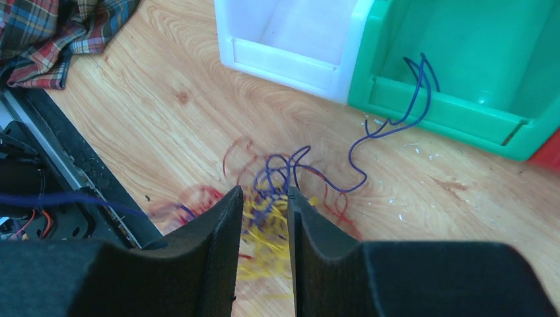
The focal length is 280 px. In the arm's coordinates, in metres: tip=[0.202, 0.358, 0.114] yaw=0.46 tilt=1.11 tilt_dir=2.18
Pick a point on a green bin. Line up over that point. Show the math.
Green bin: at (461, 59)
Spot straight below the gripper: (304, 204)
Offset right in the picture: about 0.132 m
Offset up in the picture: about 0.112 m
Picture right, in the arm's axes = (cos(yaw), sin(yaw)) = (cos(0.46), sin(0.46)) = (0.896, 0.444)
Picture up, in the arm's axes = (-sin(yaw), cos(yaw)) = (-0.444, 0.896)
Move = offset right * picture right + offset up * picture up = 0.132 * (0.896, 0.444) + 0.112 * (-0.444, 0.896) = (0.069, 0.159) m
Target = tip + move = (0.202, 0.358) + (0.069, 0.159) = (0.271, 0.517) m
Distance to move = sqrt(0.069^2 + 0.159^2) = 0.173 m
Lined up to begin with (within 0.02 m)? 0.173 >= 0.02, so no
